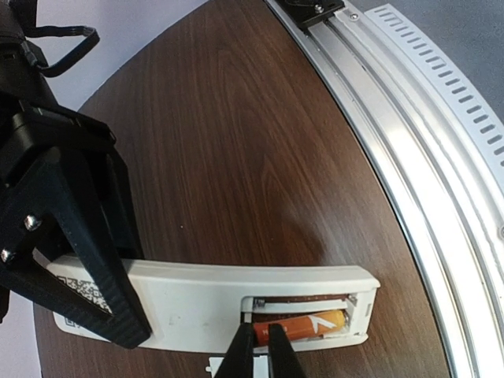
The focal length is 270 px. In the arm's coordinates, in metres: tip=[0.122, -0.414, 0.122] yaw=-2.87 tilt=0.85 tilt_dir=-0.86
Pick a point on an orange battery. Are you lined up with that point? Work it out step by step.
Orange battery: at (316, 324)
Spot straight below the gripper: (324, 307)
Error right in the picture ≈ 0.016 m (measured in the arm's xy plane; from this camera angle, the point appears left of the landing spot)
Error up in the picture ≈ 0.002 m
Picture right, in the arm's axes = (cos(yaw), sin(yaw)) = (cos(-2.87), sin(-2.87)) = (-0.963, -0.268)
Picture up, in the arm's axes = (-sin(yaw), cos(yaw)) = (0.268, -0.963)
Move = error right · picture right + error up · picture up = 0.016 · (-0.963, -0.268) + 0.002 · (0.268, -0.963) = (-0.015, -0.006) m
Goal = tip + move = (0.122, -0.414) + (-0.015, -0.006) = (0.107, -0.420) m
Distance to move = √((-0.015)² + (-0.006)²) = 0.016 m
Lined up (within 0.02 m)? 0.016 < 0.02, so yes
